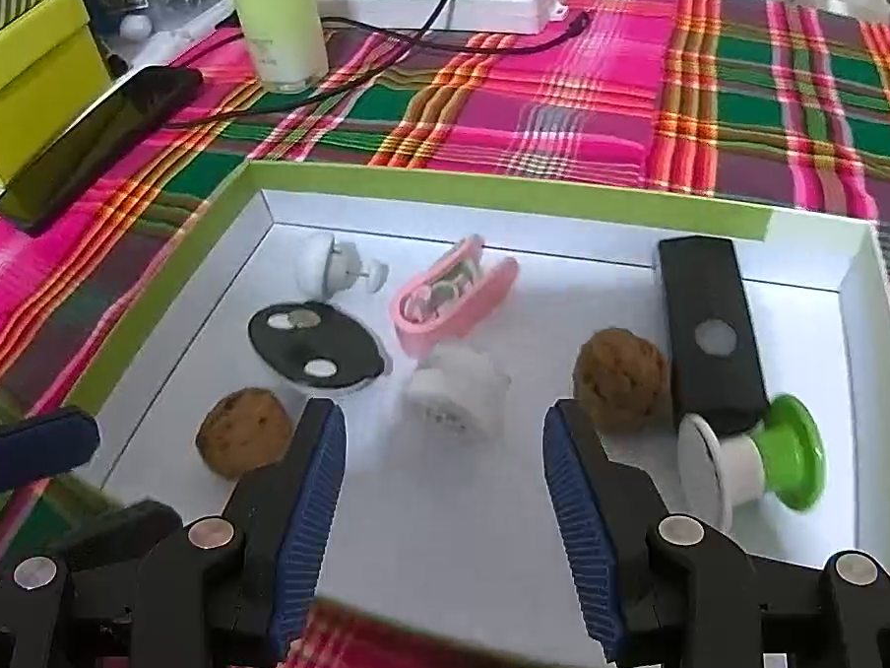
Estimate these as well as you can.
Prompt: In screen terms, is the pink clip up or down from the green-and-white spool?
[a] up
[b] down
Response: a

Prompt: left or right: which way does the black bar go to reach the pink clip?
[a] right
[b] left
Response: b

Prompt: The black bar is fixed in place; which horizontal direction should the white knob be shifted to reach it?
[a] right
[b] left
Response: a

